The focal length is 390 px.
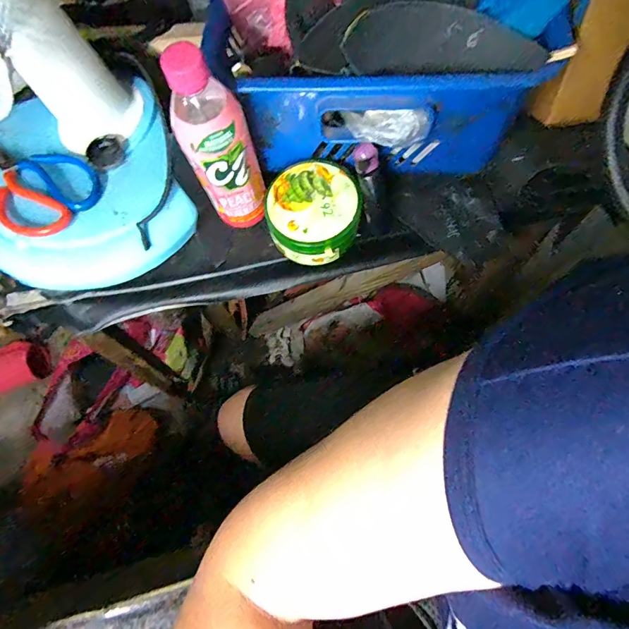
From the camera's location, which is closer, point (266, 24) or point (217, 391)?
point (266, 24)

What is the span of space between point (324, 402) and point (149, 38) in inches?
34.64

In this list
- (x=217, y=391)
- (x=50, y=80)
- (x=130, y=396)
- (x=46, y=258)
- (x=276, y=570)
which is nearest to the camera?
(x=276, y=570)

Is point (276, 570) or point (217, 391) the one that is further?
point (217, 391)

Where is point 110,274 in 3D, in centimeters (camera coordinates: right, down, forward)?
(-22.2, -4.3, 42.7)

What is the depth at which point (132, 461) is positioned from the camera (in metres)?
0.919

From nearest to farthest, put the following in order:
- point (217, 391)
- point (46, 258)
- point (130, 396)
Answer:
point (46, 258) → point (130, 396) → point (217, 391)

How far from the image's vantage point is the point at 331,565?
0.199m

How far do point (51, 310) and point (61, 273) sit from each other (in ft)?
0.232

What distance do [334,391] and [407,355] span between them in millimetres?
226

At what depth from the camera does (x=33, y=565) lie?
29.94 inches

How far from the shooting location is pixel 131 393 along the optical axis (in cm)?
95.4

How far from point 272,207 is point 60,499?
0.857m

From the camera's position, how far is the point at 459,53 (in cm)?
33.7

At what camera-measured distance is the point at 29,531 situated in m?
0.801

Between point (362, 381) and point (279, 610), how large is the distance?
88.3 centimetres

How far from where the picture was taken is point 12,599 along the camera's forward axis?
27.81 inches

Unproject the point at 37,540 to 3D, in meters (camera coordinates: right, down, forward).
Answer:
(-0.565, 0.460, 0.797)

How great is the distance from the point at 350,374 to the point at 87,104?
0.838 metres

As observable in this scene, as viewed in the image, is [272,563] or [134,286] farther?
[134,286]

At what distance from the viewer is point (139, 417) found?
0.953 metres

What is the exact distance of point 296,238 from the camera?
0.401 metres

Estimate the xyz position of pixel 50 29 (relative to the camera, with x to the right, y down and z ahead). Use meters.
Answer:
(-0.236, -0.255, 0.350)
